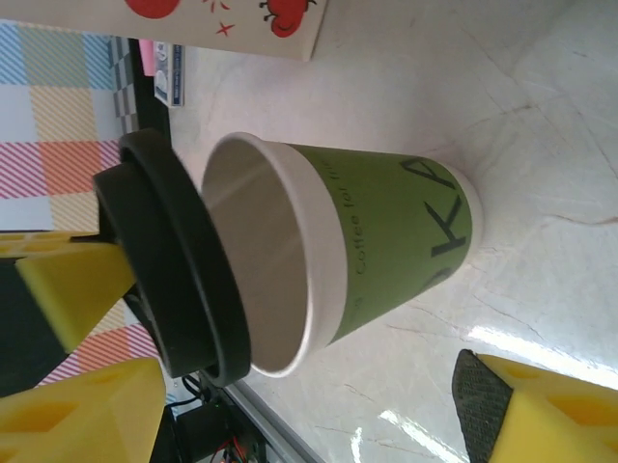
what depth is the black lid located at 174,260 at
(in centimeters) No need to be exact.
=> 10 cm
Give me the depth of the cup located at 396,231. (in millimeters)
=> 132 mm
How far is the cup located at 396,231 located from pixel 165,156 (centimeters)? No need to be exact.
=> 8 cm
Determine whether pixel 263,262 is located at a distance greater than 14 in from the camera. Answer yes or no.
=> no
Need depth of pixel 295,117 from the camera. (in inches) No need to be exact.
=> 11 in
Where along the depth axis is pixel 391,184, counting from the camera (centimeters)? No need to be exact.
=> 14 cm
